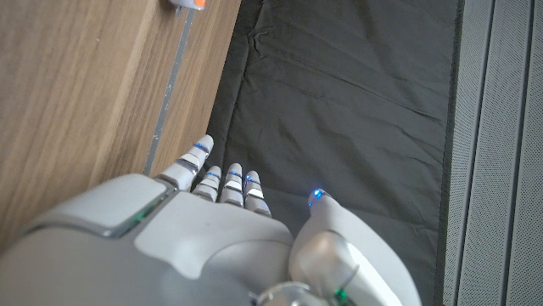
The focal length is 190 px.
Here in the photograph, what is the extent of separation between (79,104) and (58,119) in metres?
0.016

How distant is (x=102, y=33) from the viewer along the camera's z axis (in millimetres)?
133

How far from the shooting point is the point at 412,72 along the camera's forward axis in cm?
69.2

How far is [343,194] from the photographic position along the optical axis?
58.1 cm

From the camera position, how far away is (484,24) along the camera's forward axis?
1.330 metres

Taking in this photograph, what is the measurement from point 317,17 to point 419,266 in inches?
32.61

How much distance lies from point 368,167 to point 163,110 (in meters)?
0.595

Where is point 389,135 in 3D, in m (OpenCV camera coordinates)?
(0.411, -0.069, 0.638)

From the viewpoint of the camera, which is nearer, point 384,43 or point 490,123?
point 384,43

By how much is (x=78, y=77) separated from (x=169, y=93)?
13.1 centimetres

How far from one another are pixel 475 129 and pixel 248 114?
1.581m

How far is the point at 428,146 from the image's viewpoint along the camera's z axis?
665 millimetres

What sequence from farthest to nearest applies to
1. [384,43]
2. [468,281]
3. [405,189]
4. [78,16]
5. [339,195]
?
1. [468,281]
2. [384,43]
3. [405,189]
4. [339,195]
5. [78,16]

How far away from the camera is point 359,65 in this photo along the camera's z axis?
0.650m

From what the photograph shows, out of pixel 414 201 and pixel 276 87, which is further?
pixel 414 201

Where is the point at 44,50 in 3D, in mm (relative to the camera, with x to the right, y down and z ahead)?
(-120, -53, 101)

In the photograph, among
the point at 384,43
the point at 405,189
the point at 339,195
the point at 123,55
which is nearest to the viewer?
the point at 123,55

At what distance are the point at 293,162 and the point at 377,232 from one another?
0.336 meters

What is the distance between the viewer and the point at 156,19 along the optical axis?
187mm

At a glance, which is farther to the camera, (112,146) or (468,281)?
(468,281)

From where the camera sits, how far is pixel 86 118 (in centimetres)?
13.7

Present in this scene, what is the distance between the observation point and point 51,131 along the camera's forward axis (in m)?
0.115

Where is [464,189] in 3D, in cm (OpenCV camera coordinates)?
(125.9, 19.1, 120.4)
